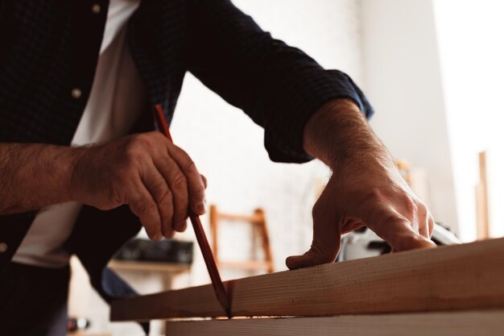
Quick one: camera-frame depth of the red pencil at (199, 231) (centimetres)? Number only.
58.6
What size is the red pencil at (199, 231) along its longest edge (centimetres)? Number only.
16.5
